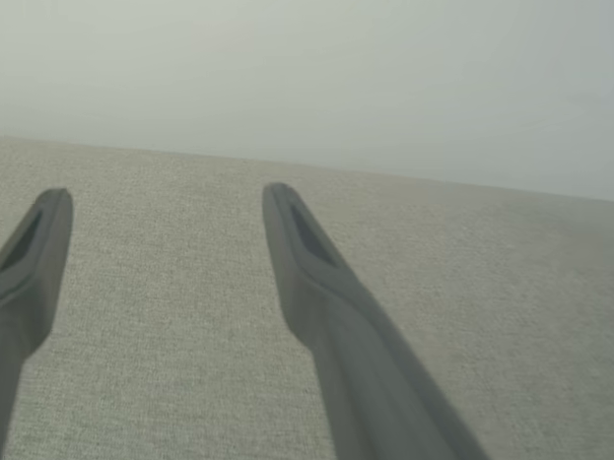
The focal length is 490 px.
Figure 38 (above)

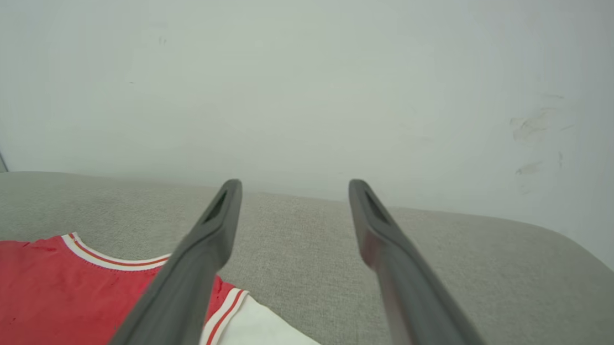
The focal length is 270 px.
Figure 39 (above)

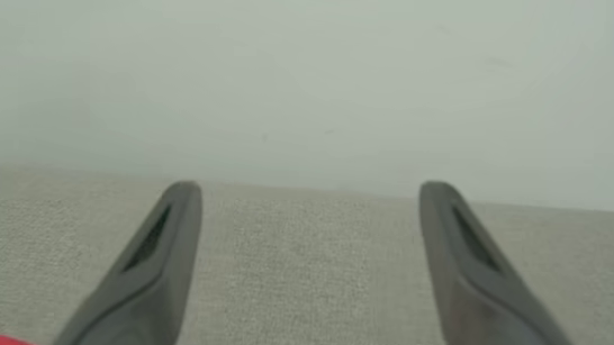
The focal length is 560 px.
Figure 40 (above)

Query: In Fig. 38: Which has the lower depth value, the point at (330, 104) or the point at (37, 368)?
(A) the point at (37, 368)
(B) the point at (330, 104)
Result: A
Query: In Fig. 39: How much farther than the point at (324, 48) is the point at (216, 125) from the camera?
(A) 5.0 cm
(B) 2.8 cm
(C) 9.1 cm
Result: C
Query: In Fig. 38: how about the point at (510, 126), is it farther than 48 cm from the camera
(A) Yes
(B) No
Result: A
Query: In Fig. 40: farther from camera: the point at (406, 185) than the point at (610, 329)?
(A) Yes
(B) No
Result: A
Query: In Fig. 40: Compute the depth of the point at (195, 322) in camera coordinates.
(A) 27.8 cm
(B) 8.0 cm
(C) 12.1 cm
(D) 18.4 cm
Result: A
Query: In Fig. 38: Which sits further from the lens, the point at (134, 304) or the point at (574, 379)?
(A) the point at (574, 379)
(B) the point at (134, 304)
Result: A
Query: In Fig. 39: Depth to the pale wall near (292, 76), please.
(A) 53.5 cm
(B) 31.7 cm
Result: A
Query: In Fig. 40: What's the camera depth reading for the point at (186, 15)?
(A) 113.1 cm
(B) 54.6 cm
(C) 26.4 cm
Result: B
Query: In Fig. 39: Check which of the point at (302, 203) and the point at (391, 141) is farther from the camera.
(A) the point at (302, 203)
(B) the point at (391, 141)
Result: B
